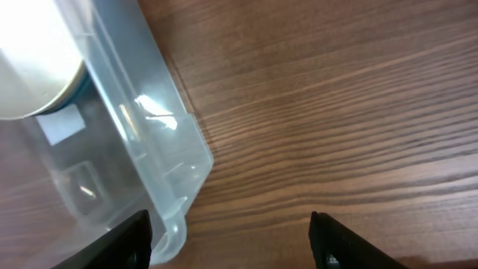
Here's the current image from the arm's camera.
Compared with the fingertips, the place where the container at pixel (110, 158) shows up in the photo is higher.
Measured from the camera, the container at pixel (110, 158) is 0.318 m away.
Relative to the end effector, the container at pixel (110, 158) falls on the left.
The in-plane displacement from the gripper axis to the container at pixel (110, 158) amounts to 0.169 m to the left and 0.090 m down.
